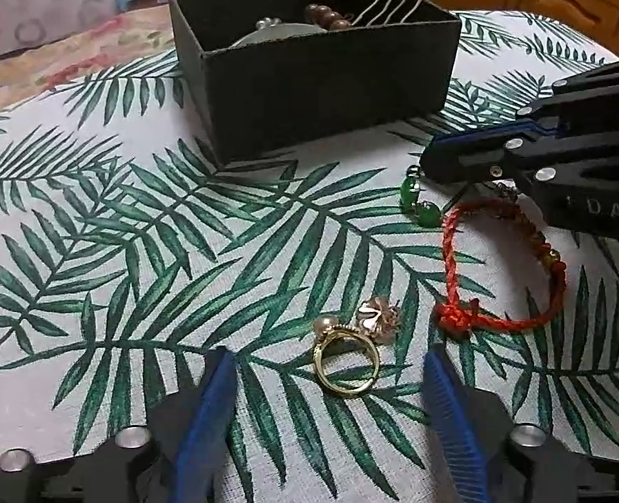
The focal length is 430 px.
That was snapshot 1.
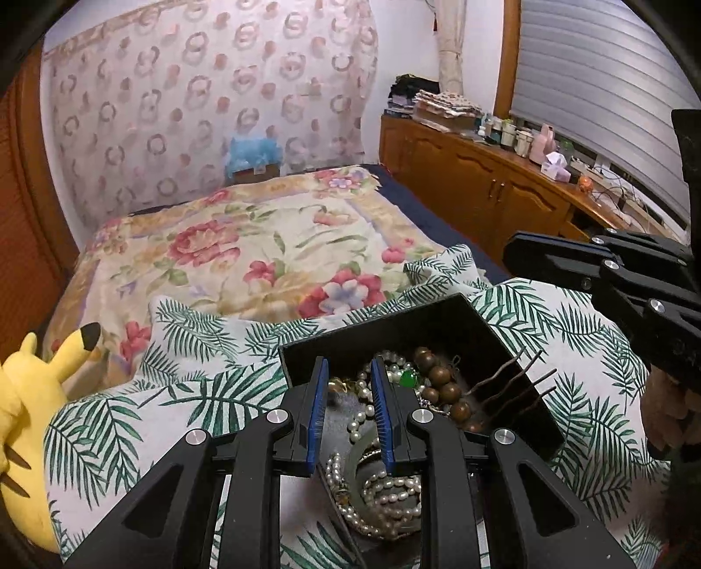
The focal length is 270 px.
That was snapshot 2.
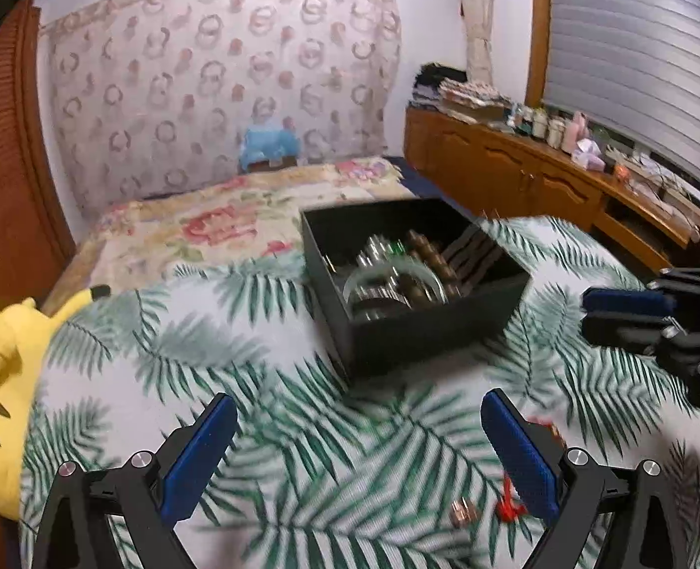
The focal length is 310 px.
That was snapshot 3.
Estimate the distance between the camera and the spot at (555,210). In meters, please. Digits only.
1.100

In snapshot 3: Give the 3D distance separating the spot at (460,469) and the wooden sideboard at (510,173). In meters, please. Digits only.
1.519

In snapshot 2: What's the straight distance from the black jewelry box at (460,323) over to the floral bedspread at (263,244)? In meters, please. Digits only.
0.728

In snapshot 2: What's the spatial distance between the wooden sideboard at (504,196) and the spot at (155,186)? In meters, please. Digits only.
2.102

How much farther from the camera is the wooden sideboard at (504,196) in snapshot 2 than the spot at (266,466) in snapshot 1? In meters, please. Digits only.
0.993

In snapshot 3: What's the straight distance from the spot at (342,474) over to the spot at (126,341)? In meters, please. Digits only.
0.199

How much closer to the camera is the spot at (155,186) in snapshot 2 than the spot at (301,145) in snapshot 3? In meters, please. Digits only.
0.525

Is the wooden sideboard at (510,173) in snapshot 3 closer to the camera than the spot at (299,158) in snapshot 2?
yes

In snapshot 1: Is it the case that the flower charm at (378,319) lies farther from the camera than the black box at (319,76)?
no

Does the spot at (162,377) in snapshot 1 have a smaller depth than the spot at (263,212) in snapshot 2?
yes

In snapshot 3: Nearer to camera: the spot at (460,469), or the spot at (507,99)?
spot at (460,469)

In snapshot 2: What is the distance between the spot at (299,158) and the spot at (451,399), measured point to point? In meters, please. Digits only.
1.939

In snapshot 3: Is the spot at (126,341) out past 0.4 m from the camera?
no

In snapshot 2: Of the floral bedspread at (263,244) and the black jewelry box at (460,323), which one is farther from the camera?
floral bedspread

